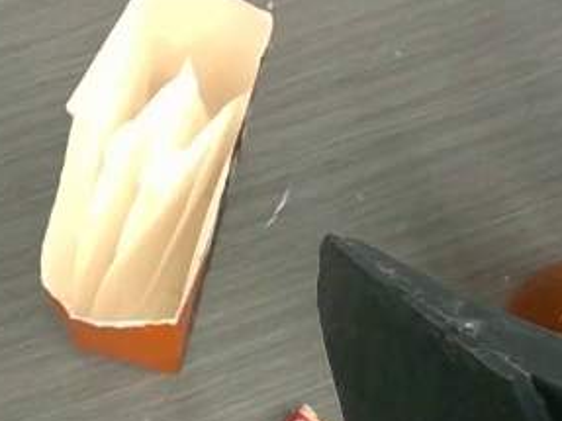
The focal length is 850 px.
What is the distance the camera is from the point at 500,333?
10.8cm

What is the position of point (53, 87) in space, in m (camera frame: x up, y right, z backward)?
(0.070, -0.128, -0.465)

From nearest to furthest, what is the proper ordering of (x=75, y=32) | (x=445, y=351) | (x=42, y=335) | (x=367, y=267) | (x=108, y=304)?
(x=445, y=351) < (x=367, y=267) < (x=108, y=304) < (x=42, y=335) < (x=75, y=32)

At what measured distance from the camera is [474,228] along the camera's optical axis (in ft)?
1.505

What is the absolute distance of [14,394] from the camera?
41.0 centimetres

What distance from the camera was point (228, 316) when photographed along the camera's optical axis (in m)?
0.433

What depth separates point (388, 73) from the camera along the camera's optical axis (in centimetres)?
48.4

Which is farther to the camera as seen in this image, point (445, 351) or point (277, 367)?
point (277, 367)

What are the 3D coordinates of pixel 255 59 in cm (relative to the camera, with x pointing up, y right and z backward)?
(5.9, -1.1, -33.4)

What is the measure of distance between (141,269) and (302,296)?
0.498ft

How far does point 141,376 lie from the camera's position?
0.418m

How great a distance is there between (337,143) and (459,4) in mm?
110

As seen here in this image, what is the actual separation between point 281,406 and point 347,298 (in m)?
0.289

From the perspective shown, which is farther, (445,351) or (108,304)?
(108,304)

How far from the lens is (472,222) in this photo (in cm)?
45.9

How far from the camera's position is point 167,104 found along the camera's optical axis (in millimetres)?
337

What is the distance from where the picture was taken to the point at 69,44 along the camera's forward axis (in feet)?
1.560

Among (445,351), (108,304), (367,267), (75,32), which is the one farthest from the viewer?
(75,32)

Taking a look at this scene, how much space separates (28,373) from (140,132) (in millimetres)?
157

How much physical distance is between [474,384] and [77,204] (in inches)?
8.79

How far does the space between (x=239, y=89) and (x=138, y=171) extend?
0.055 m

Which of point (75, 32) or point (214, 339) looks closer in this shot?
point (214, 339)

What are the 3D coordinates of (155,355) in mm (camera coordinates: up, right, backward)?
(-63, -55, -372)
